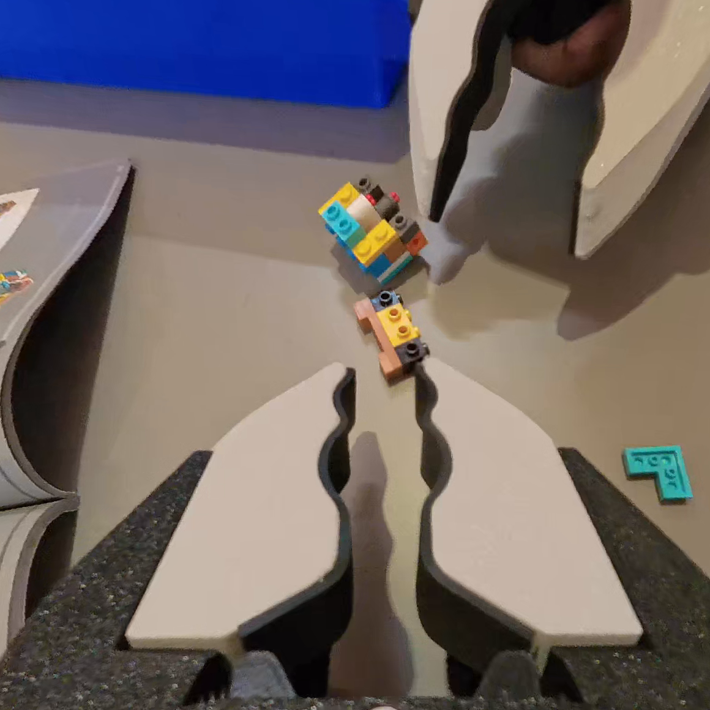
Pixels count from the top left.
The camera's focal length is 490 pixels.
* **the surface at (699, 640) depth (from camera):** 5.6 centimetres
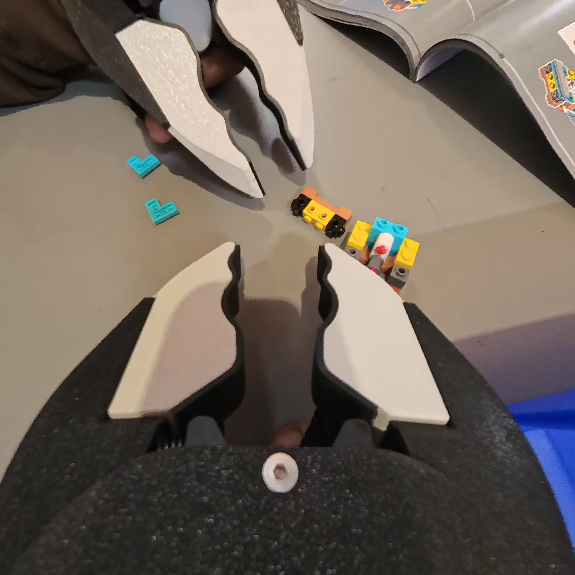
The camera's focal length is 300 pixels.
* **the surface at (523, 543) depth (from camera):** 5.0 centimetres
